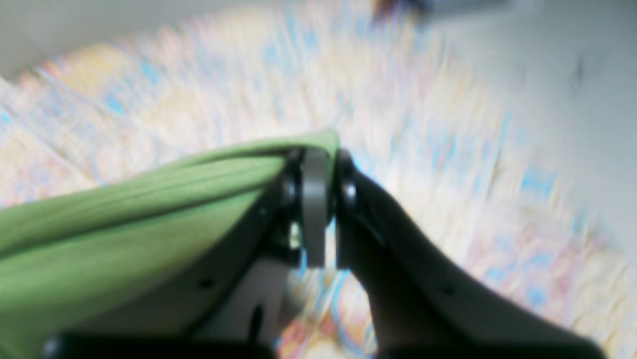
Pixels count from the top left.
What's the depth to the spot at (45, 182) in centimetres?
Answer: 36.7
Hey, which is nearer the camera, the spot at (569, 300) or the spot at (138, 116)?
Answer: spot at (569, 300)
Relative to the camera, is the spot at (562, 183) farther off than the spot at (29, 58)? (Y/N)
Answer: N
